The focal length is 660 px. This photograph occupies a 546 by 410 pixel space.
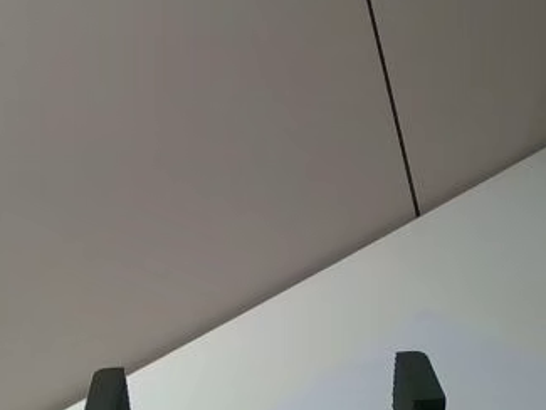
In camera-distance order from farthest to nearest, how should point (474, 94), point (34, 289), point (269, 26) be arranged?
1. point (474, 94)
2. point (269, 26)
3. point (34, 289)

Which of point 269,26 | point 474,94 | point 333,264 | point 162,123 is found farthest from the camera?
point 474,94

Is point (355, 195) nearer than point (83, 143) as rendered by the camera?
No

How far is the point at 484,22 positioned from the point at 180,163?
336mm

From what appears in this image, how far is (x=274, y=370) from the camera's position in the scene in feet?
1.482

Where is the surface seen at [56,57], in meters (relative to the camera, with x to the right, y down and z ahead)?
(-0.145, -0.098, 0.427)

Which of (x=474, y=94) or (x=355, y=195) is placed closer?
(x=355, y=195)

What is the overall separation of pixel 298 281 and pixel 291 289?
0.74 inches

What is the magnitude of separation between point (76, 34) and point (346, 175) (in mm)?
259

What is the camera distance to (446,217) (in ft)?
1.998

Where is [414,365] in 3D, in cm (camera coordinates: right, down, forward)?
(3.8, 4.4, 18.7)

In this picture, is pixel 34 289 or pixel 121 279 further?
pixel 121 279

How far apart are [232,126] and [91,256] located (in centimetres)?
14.4

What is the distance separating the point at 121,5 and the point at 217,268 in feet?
0.692

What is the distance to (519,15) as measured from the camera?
2.146ft

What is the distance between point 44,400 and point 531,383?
1.036 ft

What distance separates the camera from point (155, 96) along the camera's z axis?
1.540 feet

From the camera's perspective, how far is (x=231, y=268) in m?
0.529

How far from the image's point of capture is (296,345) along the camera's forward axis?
47.3 centimetres

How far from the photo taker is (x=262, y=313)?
20.70 inches

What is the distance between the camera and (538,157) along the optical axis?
0.682 meters

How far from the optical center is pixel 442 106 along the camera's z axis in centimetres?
62.3

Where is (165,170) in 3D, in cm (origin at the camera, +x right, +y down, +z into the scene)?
(-8.0, -2.6, 48.4)
